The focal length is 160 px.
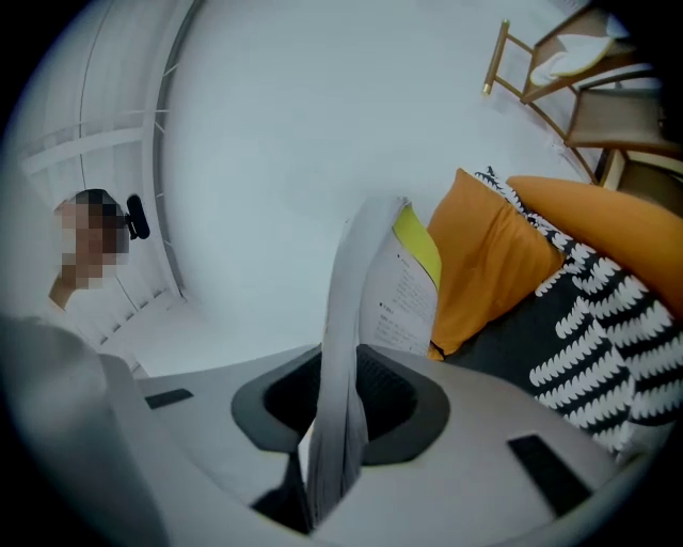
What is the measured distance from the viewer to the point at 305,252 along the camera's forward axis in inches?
32.39

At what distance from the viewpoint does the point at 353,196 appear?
638 millimetres

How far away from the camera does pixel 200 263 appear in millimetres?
989

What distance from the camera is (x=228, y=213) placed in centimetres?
74.8

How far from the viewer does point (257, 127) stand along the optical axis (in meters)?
0.50

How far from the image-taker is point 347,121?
46.7 centimetres

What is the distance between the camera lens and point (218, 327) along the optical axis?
0.92 meters
